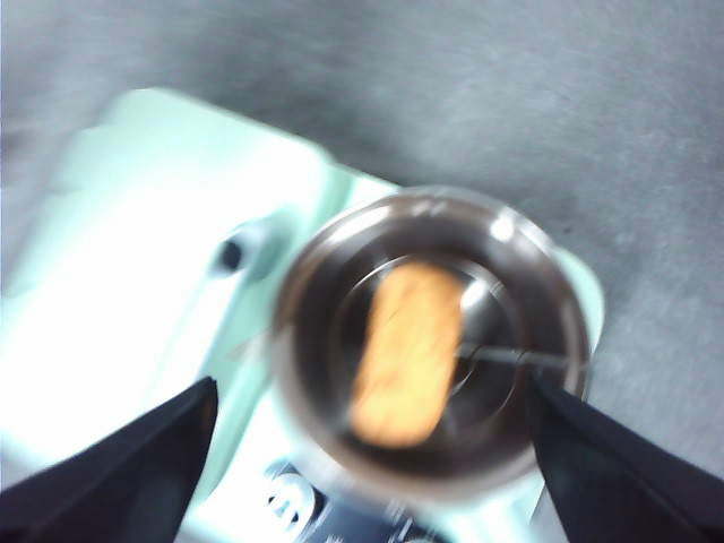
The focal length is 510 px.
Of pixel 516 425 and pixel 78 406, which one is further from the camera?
pixel 78 406

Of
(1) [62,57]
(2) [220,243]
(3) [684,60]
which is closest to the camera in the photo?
(2) [220,243]

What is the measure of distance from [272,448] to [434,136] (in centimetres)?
25.8

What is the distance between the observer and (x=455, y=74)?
1.338ft

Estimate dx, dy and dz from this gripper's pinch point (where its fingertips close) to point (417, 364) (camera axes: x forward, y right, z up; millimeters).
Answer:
(121, 21, -16)

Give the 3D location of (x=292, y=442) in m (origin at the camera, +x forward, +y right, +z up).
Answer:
(0.325, -0.050, -0.110)

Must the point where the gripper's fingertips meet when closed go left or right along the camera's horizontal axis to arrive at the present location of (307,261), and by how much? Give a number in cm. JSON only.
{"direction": "left", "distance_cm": 3.1}

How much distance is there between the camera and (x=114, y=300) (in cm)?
32.0

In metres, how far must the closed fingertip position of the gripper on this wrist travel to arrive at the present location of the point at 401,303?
0.128

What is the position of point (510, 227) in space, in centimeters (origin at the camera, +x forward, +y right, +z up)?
(23.3, 6.4, 1.9)

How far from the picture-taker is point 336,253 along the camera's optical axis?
0.241 m

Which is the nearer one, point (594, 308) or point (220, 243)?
point (220, 243)

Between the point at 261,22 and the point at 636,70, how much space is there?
0.998 feet

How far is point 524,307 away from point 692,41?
11.44 inches

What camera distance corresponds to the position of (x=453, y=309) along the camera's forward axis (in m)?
0.249

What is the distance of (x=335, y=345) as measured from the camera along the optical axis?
0.260 meters

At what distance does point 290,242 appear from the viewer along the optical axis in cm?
30.5

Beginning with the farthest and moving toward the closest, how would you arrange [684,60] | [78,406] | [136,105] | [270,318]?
1. [684,60]
2. [136,105]
3. [78,406]
4. [270,318]

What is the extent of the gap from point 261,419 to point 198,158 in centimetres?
17.1

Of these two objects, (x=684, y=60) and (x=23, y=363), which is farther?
(x=684, y=60)

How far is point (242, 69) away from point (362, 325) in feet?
0.916

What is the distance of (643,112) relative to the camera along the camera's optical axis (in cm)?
38.5

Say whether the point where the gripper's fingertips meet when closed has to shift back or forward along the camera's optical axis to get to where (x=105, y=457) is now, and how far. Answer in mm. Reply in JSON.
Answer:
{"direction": "back", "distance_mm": 39}

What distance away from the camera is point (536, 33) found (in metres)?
0.405

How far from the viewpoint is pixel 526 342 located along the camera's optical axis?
26.0cm

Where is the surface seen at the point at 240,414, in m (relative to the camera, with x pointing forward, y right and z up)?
(0.318, -0.081, -0.090)

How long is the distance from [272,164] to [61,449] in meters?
0.217
